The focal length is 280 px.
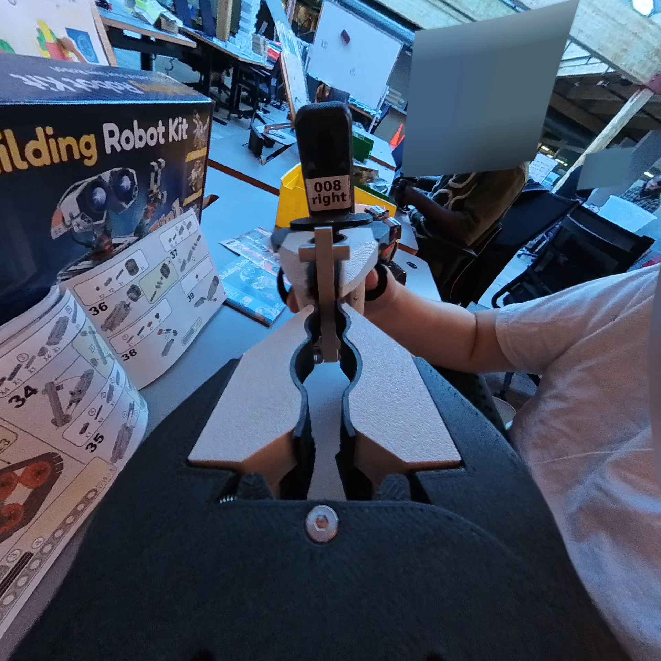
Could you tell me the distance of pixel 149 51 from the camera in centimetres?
204.3

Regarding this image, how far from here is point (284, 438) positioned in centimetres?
6.9

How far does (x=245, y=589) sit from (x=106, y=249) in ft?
0.896

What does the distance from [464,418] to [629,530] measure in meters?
0.317

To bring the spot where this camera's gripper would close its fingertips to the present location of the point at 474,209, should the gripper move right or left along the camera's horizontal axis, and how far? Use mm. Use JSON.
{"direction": "right", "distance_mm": 538}

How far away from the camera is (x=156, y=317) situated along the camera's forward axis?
0.912 feet

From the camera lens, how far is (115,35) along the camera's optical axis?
1.722m

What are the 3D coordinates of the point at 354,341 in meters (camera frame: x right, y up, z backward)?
(0.009, -0.004, -0.104)

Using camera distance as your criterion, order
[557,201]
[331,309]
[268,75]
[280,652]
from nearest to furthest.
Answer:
[280,652], [331,309], [557,201], [268,75]

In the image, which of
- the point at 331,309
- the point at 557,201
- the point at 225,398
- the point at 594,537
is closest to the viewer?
the point at 225,398

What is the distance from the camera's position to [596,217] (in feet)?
4.223

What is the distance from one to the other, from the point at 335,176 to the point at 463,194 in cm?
104.5

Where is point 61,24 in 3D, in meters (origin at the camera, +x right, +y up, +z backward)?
(-0.248, 0.282, -0.256)

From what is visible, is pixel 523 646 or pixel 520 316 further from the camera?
pixel 520 316

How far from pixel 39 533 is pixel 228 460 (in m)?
0.218

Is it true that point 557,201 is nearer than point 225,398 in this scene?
No

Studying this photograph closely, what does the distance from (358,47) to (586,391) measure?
4071mm

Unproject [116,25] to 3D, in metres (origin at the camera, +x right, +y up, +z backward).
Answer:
(-1.265, 1.808, -1.643)

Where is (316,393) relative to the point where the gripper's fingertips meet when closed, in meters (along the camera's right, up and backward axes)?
(-0.018, -0.096, -0.204)

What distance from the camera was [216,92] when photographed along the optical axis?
4164mm

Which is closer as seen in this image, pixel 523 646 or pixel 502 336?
pixel 523 646

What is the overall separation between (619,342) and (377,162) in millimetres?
1813

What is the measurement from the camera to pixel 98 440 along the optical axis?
0.204 metres

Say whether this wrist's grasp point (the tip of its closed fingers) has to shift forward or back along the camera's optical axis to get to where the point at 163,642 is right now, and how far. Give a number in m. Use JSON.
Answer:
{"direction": "back", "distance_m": 0.115}

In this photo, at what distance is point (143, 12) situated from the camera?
205.2 centimetres

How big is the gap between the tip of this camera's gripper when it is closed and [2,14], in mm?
346

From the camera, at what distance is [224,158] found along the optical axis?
2.785ft
